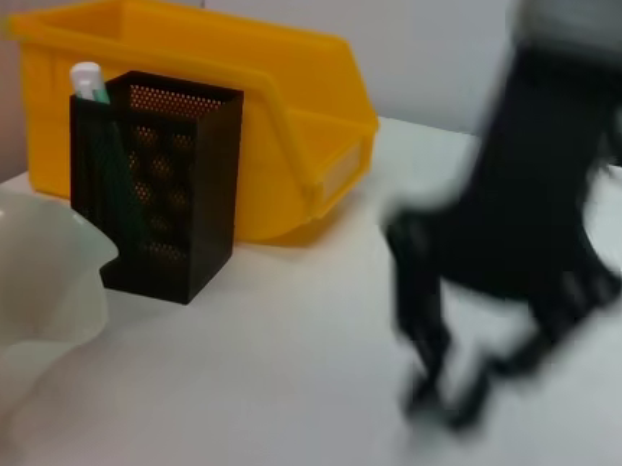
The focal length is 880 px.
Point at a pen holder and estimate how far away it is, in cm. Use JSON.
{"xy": [155, 183], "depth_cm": 47.2}
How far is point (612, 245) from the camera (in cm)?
65.3
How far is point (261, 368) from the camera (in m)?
0.449
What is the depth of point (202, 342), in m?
0.462
